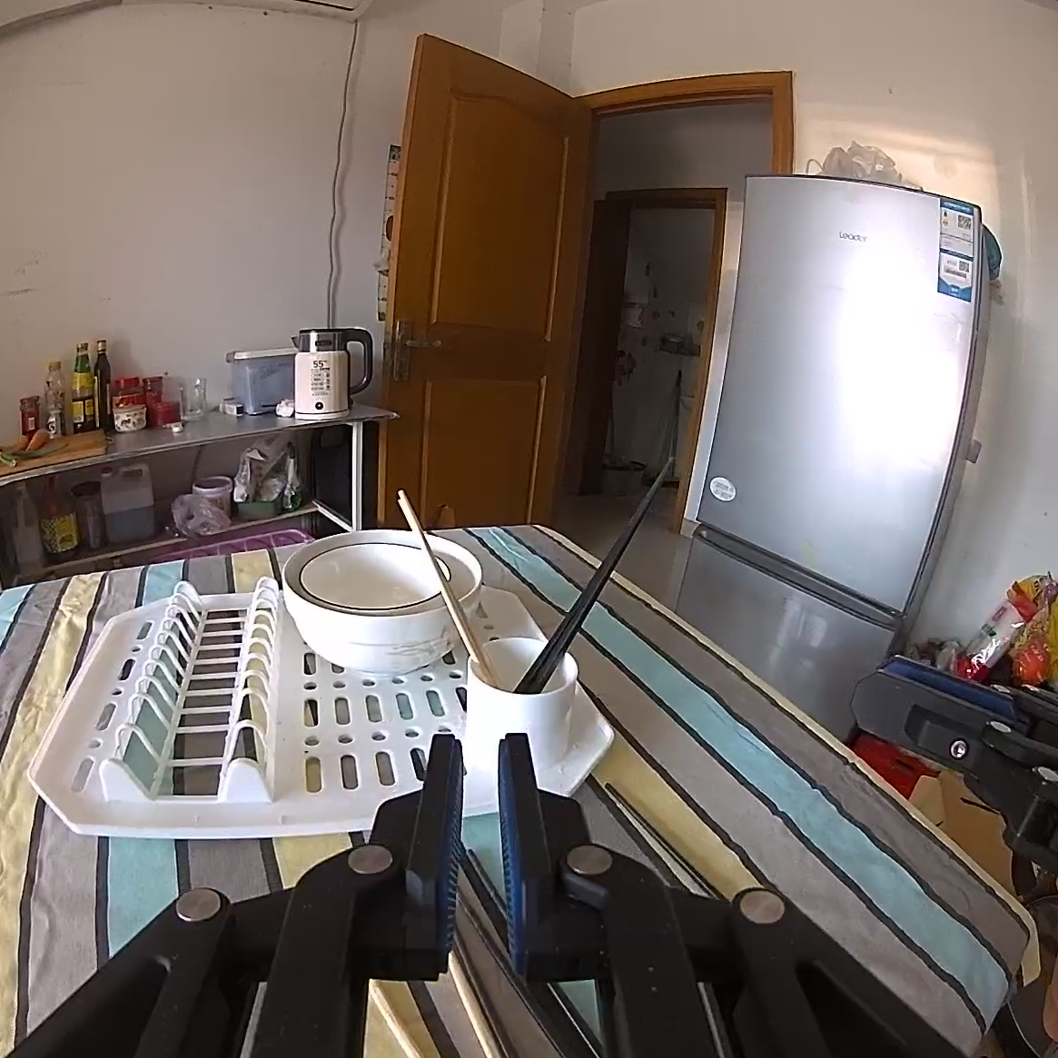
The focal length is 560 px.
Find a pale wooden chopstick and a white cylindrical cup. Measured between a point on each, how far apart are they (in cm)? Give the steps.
Pale wooden chopstick: pixel (469, 636), depth ~ 35.0 cm
White cylindrical cup: pixel (494, 714), depth ~ 32.6 cm
Difference in the image plane ~ 4.7 cm
Depth difference = 35.0 - 32.6 = 2.4 cm
Distance = sqrt(difference in the image plane**2 + depth difference**2) = sqrt(4.7**2 + 2.4**2) = 5.3 cm
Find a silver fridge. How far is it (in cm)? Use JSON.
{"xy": [853, 373], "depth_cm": 76.2}
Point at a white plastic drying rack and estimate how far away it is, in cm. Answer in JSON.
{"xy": [197, 722], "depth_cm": 35.6}
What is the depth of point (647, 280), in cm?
329.7
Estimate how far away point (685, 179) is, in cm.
224.4
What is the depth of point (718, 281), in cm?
239.3
